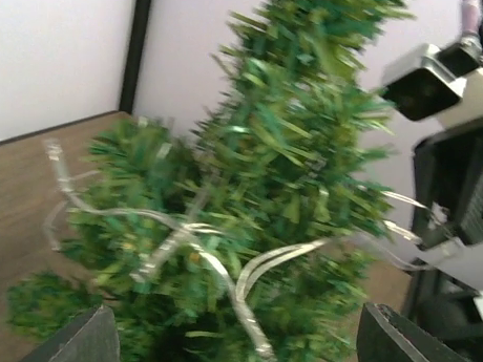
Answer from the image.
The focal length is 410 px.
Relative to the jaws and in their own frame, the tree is 1.3cm right, 0.6cm up and 8.0cm forward.
